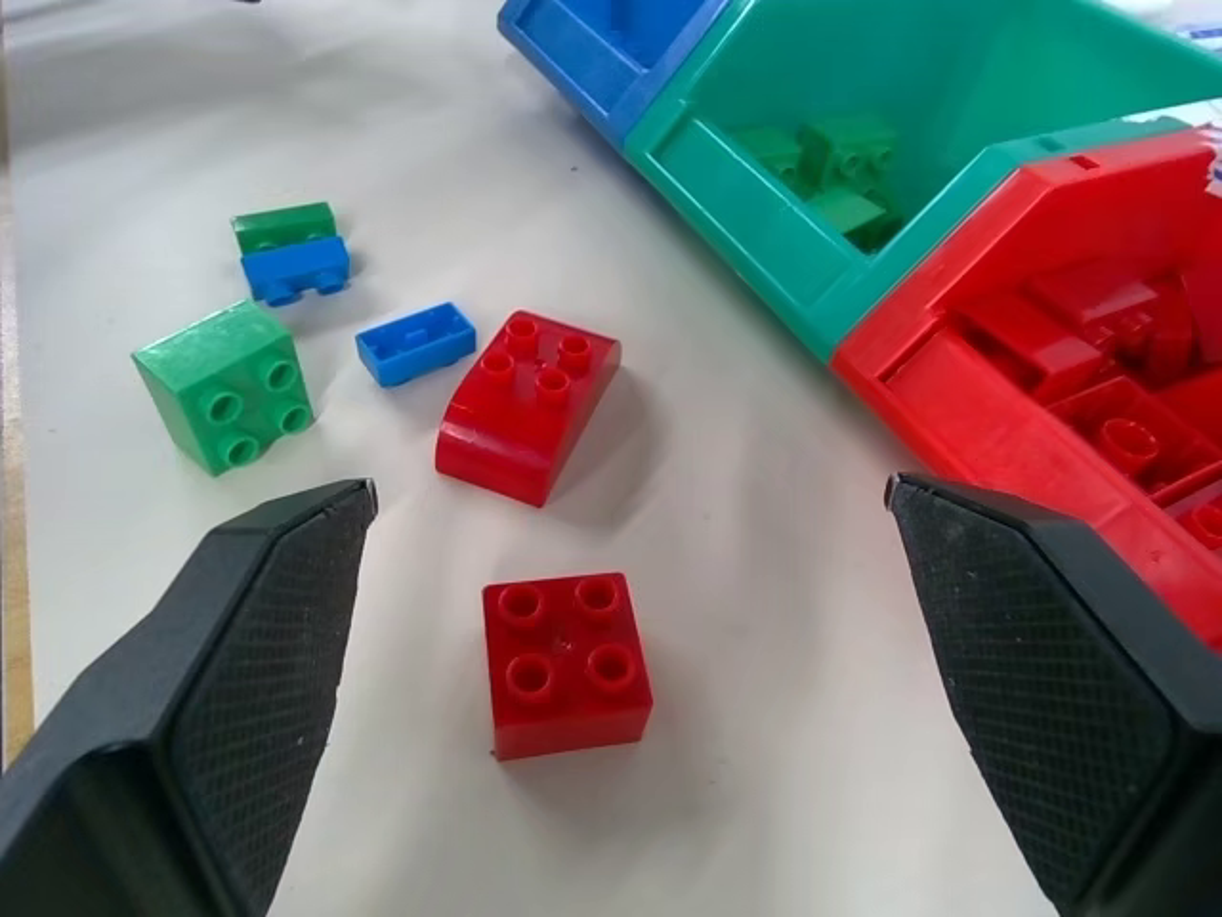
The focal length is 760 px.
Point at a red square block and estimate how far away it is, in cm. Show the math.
Position in the image: (568, 661)
Endpoints: (558, 577), (575, 749)
Apparent size = √((575 - 558)² + (749 - 577)²) = 173 px
Actual size ≈ 3.4 cm
Depth = focal length · actual size / apparent size = 760 · 3.4 / 173 = 14.9 cm
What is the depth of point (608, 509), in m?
0.202
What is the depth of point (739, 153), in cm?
24.2
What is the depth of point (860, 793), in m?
0.154
